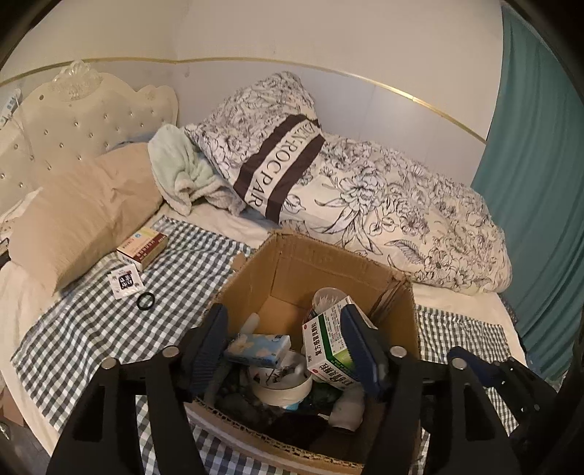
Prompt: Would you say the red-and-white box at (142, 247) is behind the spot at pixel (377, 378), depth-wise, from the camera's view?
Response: Yes.

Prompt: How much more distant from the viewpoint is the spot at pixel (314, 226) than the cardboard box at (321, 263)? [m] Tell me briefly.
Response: Approximately 0.167 metres.

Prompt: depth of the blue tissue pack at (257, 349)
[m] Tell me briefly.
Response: About 0.254 metres from the camera.

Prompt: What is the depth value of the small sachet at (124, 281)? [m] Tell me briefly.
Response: I'd estimate 0.352 metres.

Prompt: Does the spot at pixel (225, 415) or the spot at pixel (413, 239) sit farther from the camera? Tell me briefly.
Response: The spot at pixel (413, 239) is deeper.

